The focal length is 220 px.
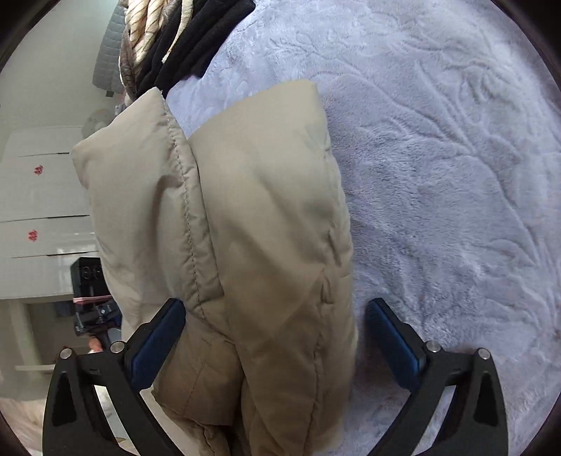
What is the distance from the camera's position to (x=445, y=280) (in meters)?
0.067

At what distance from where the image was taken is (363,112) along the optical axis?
8.7cm

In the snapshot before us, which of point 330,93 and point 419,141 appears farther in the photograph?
point 330,93

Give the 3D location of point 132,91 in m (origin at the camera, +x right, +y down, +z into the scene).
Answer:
(-0.318, -0.328, 0.311)

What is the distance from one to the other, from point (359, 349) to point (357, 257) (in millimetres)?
50

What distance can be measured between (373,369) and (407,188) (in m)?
0.091

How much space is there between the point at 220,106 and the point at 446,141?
21.3 centimetres

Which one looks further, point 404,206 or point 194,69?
point 194,69

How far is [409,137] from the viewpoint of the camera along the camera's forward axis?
0.241 feet

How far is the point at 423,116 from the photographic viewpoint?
6.6 cm

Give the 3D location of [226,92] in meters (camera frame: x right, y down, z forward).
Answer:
(-0.052, -0.156, 0.185)

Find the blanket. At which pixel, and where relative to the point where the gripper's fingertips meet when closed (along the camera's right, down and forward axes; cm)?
[438, 158], offset (6.6, -7.0, -6.4)

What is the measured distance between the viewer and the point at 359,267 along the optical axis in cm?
9.9

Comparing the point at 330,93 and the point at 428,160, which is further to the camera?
the point at 330,93

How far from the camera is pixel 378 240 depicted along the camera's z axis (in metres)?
0.091

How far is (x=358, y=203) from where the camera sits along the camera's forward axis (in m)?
0.097

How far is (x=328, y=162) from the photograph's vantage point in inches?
3.17

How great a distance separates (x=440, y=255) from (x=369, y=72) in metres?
0.096
